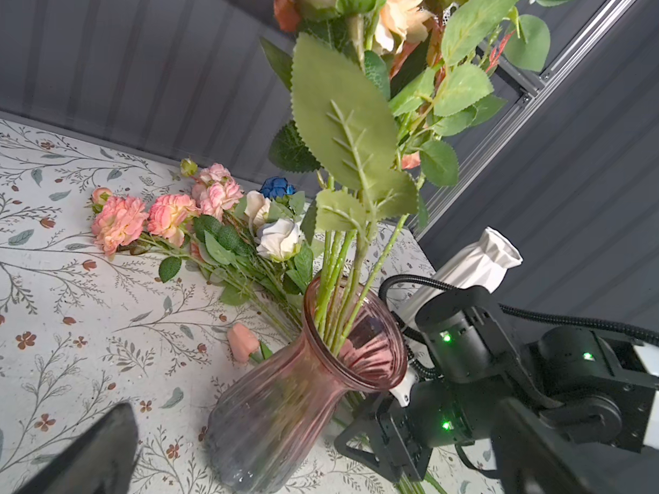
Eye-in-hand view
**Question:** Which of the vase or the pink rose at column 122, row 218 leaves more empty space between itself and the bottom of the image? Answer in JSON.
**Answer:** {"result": "the pink rose"}

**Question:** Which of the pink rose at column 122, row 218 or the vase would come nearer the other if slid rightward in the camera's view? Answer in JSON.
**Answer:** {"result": "the pink rose"}

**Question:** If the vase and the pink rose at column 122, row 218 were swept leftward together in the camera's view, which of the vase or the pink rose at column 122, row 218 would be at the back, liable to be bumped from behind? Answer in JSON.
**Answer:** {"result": "the vase"}

